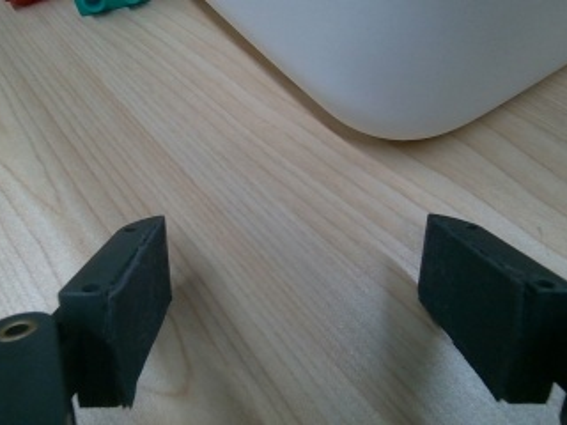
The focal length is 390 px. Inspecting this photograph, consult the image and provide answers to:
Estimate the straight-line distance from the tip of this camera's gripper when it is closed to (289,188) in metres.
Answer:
0.018

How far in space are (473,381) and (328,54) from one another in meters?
0.096

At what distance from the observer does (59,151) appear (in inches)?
4.98

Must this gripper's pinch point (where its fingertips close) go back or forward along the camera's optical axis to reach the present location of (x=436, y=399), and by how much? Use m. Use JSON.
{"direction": "back", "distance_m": 0.018}

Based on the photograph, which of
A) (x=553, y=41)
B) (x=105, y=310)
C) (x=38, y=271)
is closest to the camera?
(x=105, y=310)

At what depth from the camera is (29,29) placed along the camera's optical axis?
0.159 meters

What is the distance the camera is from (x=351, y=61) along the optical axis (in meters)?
0.109

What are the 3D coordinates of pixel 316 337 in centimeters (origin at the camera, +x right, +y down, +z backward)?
(0.8, 3.2, -10.1)

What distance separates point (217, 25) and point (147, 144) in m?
0.069

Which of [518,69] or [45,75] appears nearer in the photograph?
[518,69]

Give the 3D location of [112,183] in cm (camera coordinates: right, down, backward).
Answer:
(-5.5, -0.9, -12.1)

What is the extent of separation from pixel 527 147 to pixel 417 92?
0.054 metres

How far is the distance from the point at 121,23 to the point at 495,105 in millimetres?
152

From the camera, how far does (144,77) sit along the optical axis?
146mm

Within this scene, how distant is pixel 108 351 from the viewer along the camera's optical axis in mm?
60

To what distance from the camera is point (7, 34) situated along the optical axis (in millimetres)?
157

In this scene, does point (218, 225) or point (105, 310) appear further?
point (218, 225)

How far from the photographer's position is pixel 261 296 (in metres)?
0.105

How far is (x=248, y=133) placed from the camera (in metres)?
0.134

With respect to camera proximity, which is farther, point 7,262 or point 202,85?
point 202,85

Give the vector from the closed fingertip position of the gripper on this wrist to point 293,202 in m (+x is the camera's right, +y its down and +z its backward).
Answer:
(0.001, -0.010, -0.008)

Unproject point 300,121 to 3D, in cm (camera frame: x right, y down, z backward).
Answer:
(0.6, -3.3, -13.8)

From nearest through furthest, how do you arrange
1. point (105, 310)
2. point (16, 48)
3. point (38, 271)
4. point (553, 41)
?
point (105, 310) → point (38, 271) → point (553, 41) → point (16, 48)

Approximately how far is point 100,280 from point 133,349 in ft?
0.047

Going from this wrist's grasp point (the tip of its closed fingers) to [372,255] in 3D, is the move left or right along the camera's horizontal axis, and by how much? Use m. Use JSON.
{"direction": "right", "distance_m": 0.023}

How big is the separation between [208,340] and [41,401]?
0.184 feet

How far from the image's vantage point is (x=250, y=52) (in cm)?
15.6
